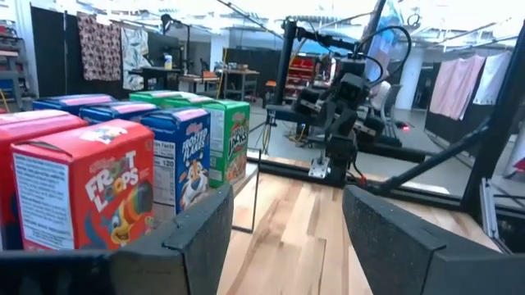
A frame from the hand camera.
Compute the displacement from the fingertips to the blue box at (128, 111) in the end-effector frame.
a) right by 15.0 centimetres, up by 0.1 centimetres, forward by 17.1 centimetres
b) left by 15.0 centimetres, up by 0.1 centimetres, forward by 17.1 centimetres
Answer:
b) left by 15.0 centimetres, up by 0.1 centimetres, forward by 17.1 centimetres
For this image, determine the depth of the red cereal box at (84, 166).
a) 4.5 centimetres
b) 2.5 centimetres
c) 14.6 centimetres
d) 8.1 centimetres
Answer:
c) 14.6 centimetres
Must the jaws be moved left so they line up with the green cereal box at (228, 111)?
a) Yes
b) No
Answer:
a) Yes
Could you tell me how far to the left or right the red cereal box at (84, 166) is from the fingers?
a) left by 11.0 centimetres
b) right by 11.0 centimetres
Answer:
a) left by 11.0 centimetres
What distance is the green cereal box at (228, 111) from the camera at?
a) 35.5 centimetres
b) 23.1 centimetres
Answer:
a) 35.5 centimetres
